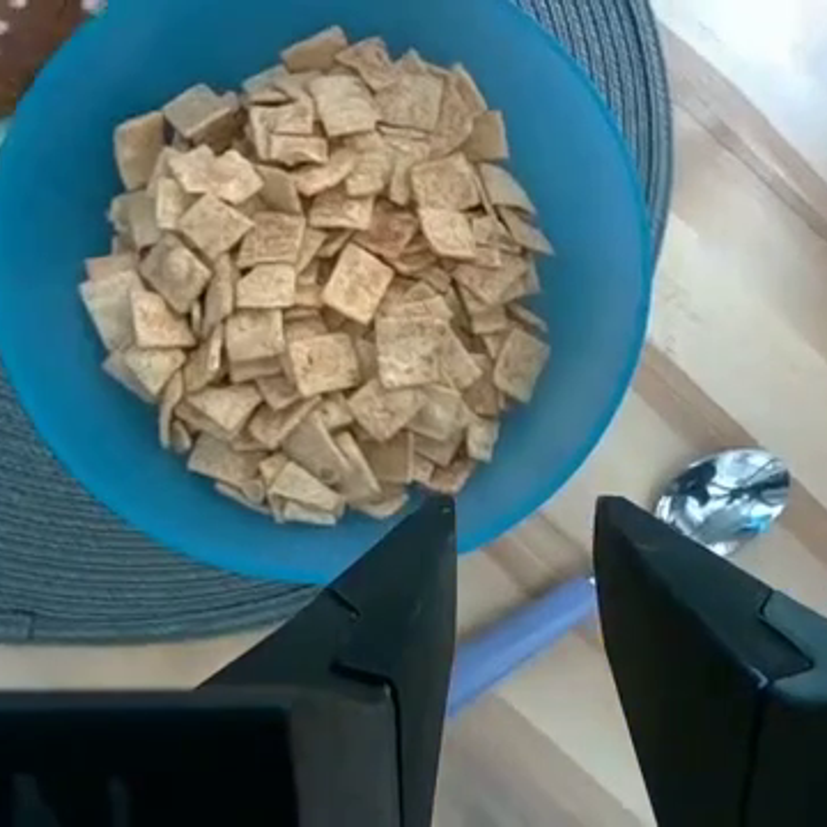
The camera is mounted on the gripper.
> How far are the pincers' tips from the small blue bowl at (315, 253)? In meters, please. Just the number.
0.152
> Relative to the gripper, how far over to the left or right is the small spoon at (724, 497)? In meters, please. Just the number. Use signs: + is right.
0.078
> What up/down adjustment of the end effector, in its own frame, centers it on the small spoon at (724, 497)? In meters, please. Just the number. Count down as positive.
0.066
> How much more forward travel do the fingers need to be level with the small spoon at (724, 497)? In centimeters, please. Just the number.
14.5
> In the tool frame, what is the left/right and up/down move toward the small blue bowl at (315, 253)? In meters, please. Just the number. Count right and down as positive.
[-0.061, -0.021]
